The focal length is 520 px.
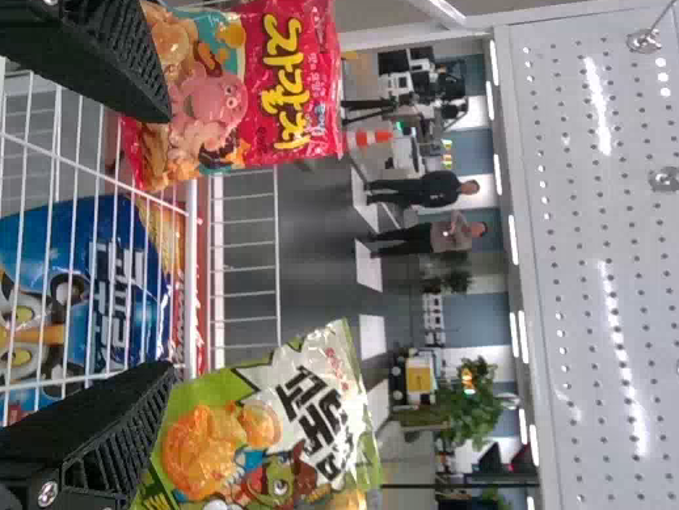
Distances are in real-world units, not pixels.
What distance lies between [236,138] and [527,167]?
0.289 m

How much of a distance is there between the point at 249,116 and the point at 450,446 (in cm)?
687.9

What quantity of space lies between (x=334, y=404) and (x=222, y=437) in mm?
109

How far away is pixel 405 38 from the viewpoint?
0.560 meters

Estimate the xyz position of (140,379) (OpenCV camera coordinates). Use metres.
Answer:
(-0.058, 0.037, 0.156)

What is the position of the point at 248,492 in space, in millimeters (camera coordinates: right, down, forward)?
(-77, 202, 448)

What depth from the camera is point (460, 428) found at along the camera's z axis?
670.3 centimetres

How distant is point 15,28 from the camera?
0.102m

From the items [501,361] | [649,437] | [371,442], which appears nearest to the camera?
[649,437]

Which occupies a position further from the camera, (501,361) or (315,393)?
(501,361)

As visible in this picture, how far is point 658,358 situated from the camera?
45.7 centimetres

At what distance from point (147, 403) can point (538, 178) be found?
1.478 feet

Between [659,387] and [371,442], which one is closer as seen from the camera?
[659,387]

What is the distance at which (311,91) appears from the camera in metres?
0.523

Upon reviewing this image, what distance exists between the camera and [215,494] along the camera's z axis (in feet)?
1.416

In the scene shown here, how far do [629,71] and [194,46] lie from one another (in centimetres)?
42.0

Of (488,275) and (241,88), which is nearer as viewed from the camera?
(241,88)

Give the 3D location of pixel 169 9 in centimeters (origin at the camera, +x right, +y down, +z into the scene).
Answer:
(-14.7, -21.4, 45.1)

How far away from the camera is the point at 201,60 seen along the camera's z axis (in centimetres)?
45.5

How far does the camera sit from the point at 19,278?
20.21 inches

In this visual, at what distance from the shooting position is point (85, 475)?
4.69 inches

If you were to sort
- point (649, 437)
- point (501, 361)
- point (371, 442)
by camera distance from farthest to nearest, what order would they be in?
point (501, 361) > point (371, 442) > point (649, 437)

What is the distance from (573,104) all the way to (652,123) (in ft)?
0.254
